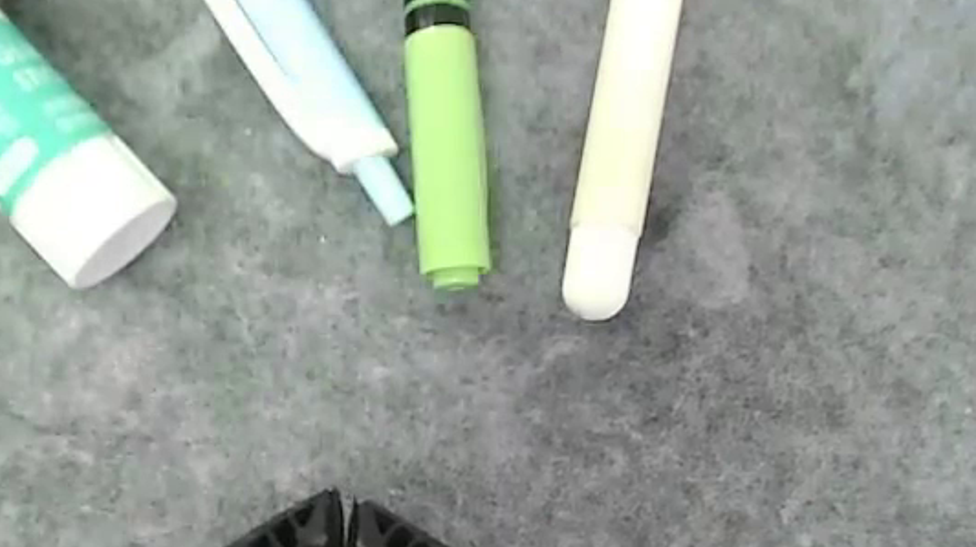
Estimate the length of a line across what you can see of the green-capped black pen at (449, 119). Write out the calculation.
True size ≈ 1.2 cm
Opposite edges: (409, 123), (482, 117)
Size in the image = sqrt((482 - 409)^2 + (123 - 117)^2) = 73 px
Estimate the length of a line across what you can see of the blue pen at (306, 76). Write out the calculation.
True size ≈ 1.4 cm
Opposite edges: (269, 99), (342, 54)
Size in the image = sqrt((342 - 269)^2 + (99 - 54)^2) = 86 px
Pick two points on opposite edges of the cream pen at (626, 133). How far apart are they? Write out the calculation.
True size ≈ 1.2 cm
Opposite edges: (587, 127), (657, 139)
Size in the image = sqrt((657 - 587)^2 + (139 - 127)^2) = 71 px
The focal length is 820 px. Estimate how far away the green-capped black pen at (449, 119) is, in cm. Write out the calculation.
Depth = focal length * true size / size in the image = 820 * 1.2 / 73 = 13.5 cm
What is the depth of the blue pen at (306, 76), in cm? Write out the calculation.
Depth = focal length * true size / size in the image = 820 * 1.4 / 86 = 13.3 cm
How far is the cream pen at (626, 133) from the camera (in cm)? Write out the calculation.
Depth = focal length * true size / size in the image = 820 * 1.2 / 71 = 13.9 cm
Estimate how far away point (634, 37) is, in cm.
14.4
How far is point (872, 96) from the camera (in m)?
0.158
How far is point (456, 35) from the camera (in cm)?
13.0
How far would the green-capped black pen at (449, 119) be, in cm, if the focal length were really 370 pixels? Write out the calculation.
Depth = focal length * true size / size in the image = 370 * 1.2 / 73 = 6.1 cm
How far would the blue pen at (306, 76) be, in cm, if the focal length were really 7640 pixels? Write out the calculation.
Depth = focal length * true size / size in the image = 7640 * 1.4 / 86 = 124.4 cm
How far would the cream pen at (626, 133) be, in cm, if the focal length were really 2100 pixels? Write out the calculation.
Depth = focal length * true size / size in the image = 2100 * 1.2 / 71 = 35.5 cm
